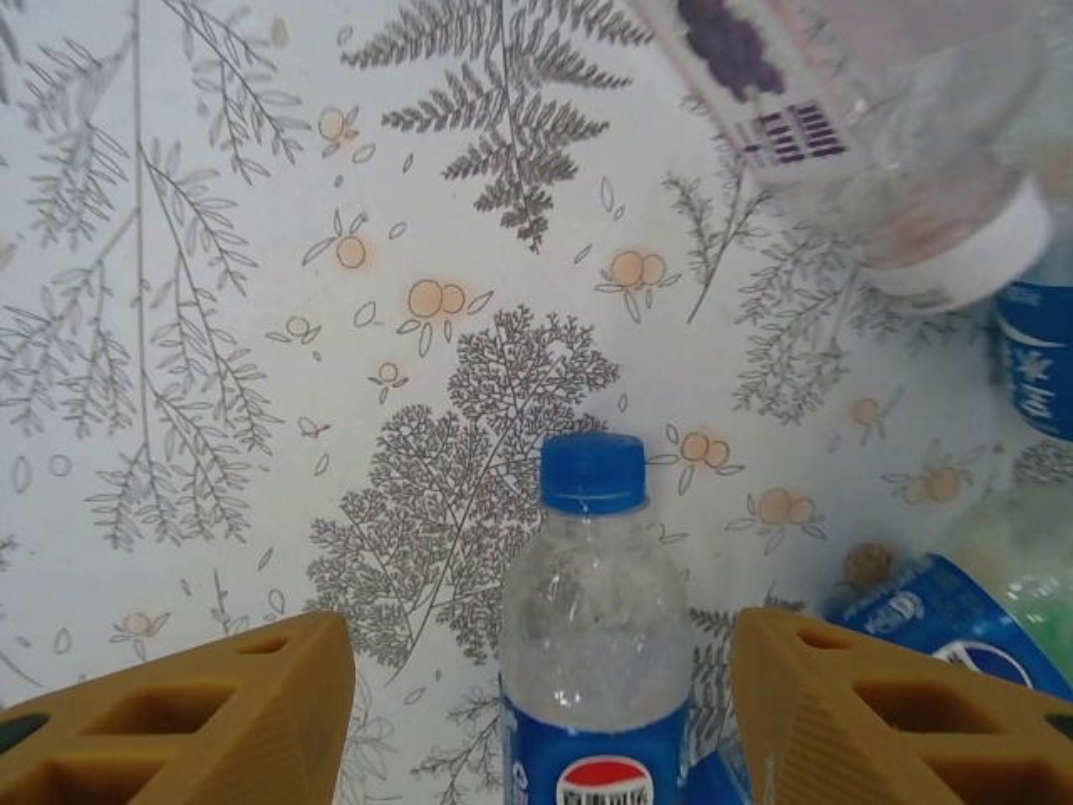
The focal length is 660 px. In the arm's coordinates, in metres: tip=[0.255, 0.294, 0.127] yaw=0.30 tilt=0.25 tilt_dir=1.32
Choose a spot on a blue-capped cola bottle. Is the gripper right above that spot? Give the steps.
Blue-capped cola bottle: at (596, 621)
Spot straight below the gripper: (492, 422)
Gap right in the picture ≈ 0.024 m
Gap up in the picture ≈ -0.043 m
Picture right, in the arm's axes = (cos(yaw), sin(yaw)) = (cos(0.30), sin(0.30)) = (0.955, 0.296)
Picture up, in the arm's axes = (-sin(yaw), cos(yaw)) = (-0.296, 0.955)
Move = gap right × picture right + gap up × picture up = 0.024 × (0.955, 0.296) + (-0.043) × (-0.296, 0.955) = (0.036, -0.034) m
Goal = tip + move = (0.255, 0.294) + (0.036, -0.034) = (0.291, 0.260) m
Distance to move = √(0.036² + (-0.034)²) = 0.050 m
Lined up (within 0.02 m)? 0.050 ≥ 0.02, so no
